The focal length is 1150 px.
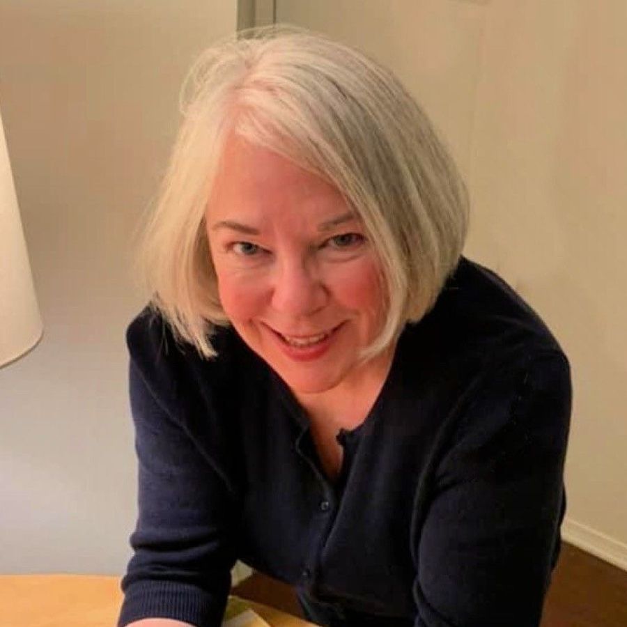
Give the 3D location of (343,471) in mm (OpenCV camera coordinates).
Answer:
(29, 153, 1118)

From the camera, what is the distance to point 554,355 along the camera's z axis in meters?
1.02

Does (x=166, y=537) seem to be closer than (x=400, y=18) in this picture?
Yes

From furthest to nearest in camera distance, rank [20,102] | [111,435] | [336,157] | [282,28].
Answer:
[111,435], [20,102], [282,28], [336,157]

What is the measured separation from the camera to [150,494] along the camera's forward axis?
3.78 ft

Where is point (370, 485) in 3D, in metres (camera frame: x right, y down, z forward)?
(0.05, 0.16, 1.09)

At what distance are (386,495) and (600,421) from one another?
1.10 meters

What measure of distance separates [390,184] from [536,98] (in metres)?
1.09

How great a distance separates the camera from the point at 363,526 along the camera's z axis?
1.10m

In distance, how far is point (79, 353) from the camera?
1.59 metres

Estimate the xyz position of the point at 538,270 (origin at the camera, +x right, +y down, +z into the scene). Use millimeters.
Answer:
(394, -75, 2027)

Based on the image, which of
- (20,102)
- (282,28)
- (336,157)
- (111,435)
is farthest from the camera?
(111,435)

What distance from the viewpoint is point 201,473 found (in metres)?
1.14

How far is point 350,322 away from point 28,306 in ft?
1.14

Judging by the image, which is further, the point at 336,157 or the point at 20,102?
the point at 20,102

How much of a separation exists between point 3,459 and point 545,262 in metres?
0.97

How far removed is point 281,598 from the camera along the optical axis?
2.02m

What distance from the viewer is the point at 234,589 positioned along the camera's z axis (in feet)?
6.79

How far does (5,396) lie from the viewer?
1.56 meters

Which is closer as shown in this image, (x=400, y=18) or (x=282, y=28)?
(x=282, y=28)

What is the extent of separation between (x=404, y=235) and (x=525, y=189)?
1097mm

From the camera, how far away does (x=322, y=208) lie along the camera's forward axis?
905 millimetres

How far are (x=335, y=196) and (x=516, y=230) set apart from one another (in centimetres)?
117
